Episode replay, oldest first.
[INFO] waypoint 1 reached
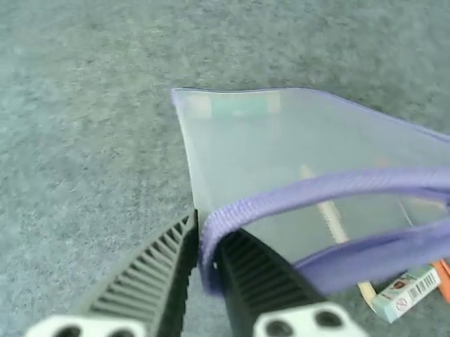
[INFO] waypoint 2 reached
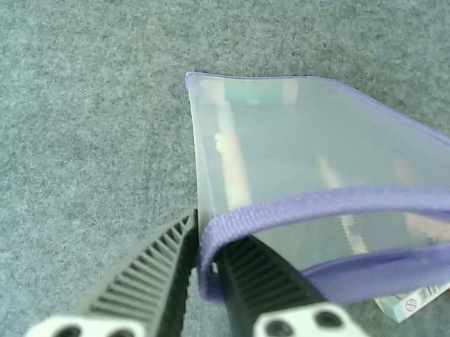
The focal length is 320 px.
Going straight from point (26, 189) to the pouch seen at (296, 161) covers 0.234 meters.
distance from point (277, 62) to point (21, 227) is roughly 0.272 meters
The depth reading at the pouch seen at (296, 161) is 0.249 meters.
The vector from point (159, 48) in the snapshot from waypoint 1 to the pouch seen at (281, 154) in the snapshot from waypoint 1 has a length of 0.157 meters.
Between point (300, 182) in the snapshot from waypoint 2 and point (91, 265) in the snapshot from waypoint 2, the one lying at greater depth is point (91, 265) in the snapshot from waypoint 2.
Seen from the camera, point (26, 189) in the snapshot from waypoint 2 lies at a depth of 0.282 meters.
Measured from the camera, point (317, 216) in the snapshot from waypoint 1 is 0.269 meters away.
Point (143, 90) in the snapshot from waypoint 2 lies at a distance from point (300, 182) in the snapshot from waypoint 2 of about 0.163 meters.
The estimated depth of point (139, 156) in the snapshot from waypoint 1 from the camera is 0.295 meters.
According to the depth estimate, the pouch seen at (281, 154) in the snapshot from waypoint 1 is 0.263 meters from the camera.
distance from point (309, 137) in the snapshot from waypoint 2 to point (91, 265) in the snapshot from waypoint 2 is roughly 0.215 meters
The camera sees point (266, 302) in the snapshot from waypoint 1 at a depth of 0.083 meters.
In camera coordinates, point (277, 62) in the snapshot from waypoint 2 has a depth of 0.292 meters.
